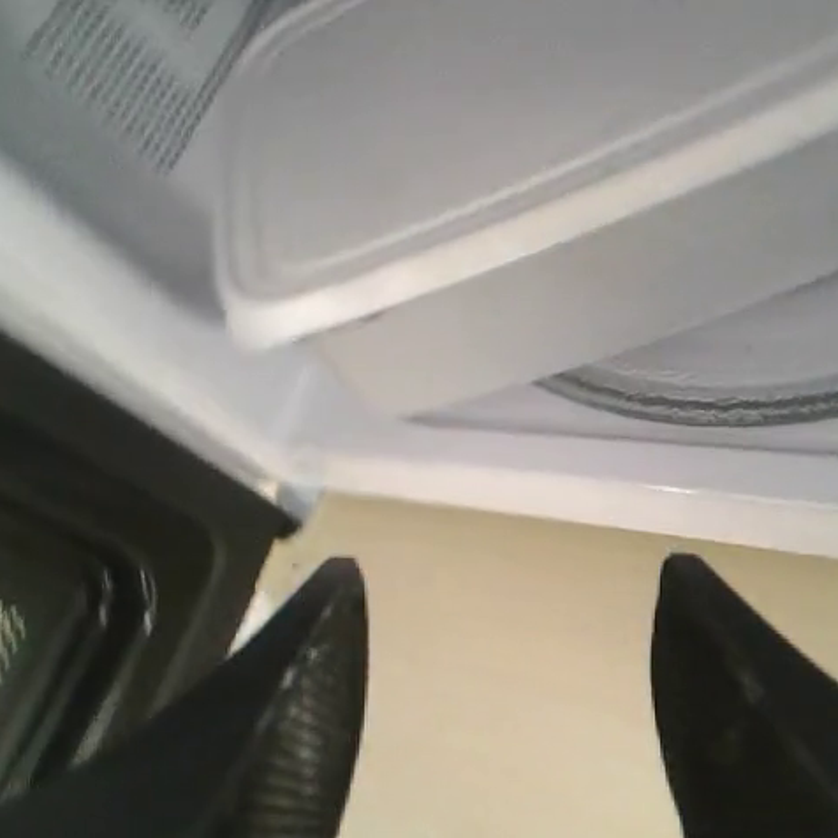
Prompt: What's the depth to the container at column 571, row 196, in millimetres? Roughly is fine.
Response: 187 millimeters

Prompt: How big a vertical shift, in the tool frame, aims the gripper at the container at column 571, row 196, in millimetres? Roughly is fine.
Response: up: 45 millimeters

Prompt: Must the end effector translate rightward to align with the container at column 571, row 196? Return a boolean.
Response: true

